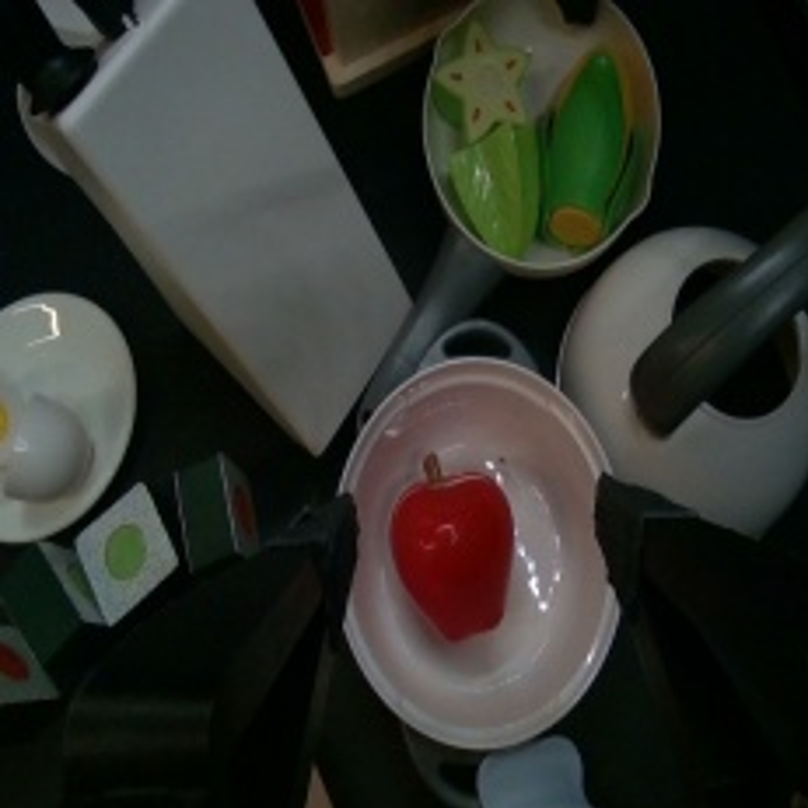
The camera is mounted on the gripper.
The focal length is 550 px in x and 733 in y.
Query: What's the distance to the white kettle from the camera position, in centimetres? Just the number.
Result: 18.6
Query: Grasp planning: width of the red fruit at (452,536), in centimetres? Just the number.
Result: 5.0
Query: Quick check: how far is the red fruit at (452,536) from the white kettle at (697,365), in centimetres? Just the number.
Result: 10.2
